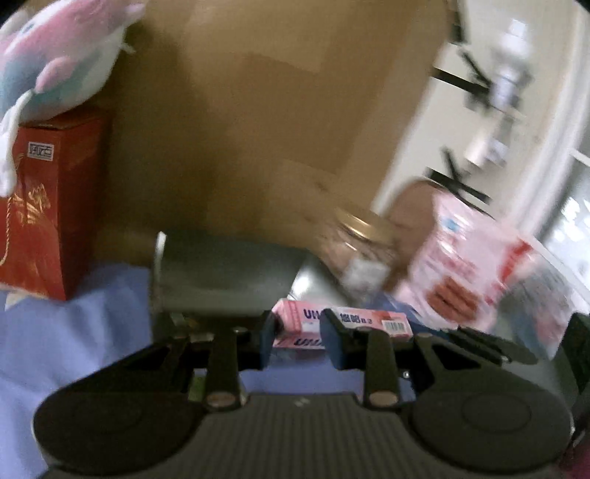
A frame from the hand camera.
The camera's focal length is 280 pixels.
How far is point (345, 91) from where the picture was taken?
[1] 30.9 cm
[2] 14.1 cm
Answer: [1]
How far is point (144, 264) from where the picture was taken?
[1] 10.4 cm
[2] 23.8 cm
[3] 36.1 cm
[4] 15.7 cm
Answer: [3]
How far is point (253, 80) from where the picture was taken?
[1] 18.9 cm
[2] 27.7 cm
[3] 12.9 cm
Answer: [2]
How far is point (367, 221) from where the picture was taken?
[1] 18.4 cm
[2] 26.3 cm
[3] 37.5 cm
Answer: [3]
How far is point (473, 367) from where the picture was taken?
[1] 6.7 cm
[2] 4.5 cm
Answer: [1]
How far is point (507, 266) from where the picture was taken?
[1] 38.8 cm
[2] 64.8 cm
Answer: [1]
